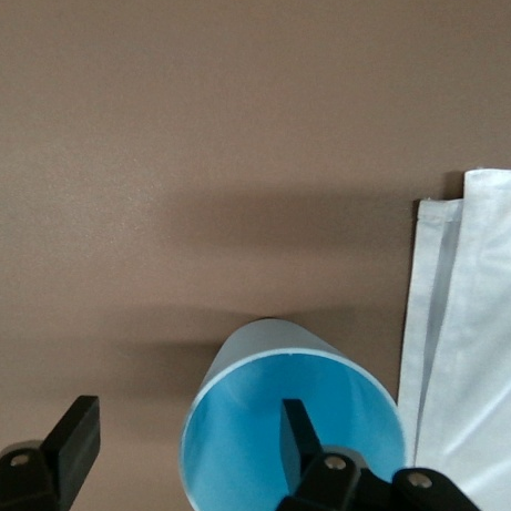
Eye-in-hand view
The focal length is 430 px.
What lateral correction lines the TCP up with the white cloth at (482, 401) (centimeters)? Round it.
15 right
Determine whether the gripper is lined up with the blue cup to a tolerance of 3cm.
no
How far is the blue cup beyond where the jaws currently end, along the gripper axis (centimeters)? Round it.
6
Does the TCP fall short of the white cloth after 9cm along its heading?
no
